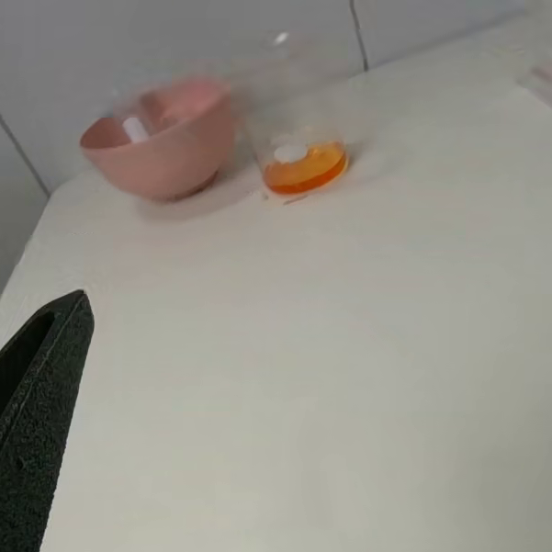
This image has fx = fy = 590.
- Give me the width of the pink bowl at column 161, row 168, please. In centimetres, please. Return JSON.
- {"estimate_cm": 12.6}
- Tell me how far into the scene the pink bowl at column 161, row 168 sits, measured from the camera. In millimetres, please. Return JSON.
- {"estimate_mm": 508}
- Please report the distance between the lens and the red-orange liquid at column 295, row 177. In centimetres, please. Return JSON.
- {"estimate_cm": 48.7}
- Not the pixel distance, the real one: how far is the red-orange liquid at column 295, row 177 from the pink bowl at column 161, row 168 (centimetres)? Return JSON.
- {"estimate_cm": 11.7}
